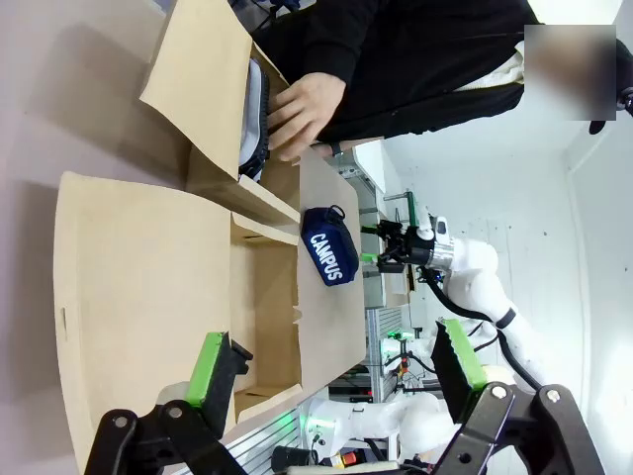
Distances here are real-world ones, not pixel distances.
Prompt: The spot at pixel column 400, row 209 to the spot at pixel column 588, row 311, how far? Roughly is fine. Reply in plain English.
Response: The spot at pixel column 400, row 209 and the spot at pixel column 588, row 311 sit about 2.4 metres from each other.

Prompt: Distance of the spot at pixel column 435, row 179 from camera < 1.6 metres? (Y/N)
Response: N

Prompt: depth check: the spot at pixel column 530, row 128 vs the spot at pixel column 162, row 147, which is farther
Reply in plain English.
Response: Of the spot at pixel column 530, row 128 and the spot at pixel column 162, row 147, the one farther from the camera is the spot at pixel column 530, row 128.

Prompt: I want to know how far the spot at pixel column 530, row 128 is from the spot at pixel column 549, row 249. Roughly is fine. Reply in plain English.
Response: From the spot at pixel column 530, row 128 to the spot at pixel column 549, row 249 it is 1.2 metres.

